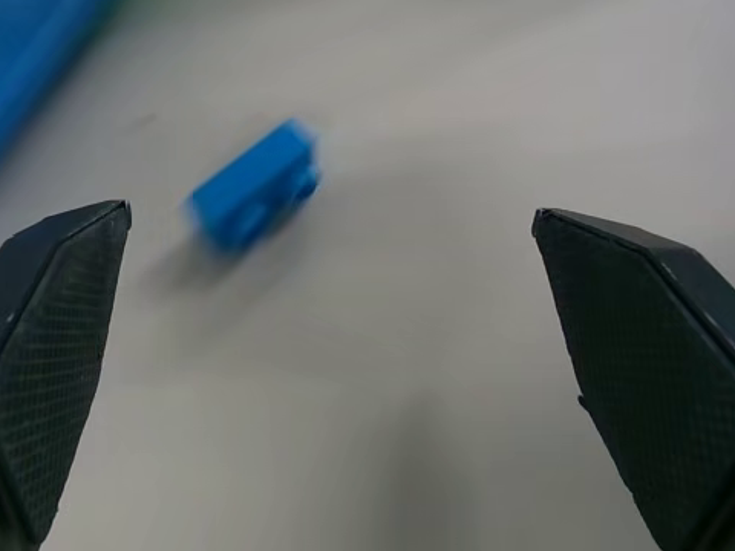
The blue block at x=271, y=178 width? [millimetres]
18 mm
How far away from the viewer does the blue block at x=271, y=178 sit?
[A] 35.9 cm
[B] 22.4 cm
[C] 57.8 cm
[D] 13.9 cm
[D] 13.9 cm
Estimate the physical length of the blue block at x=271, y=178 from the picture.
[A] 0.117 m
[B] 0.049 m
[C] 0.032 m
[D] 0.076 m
[C] 0.032 m
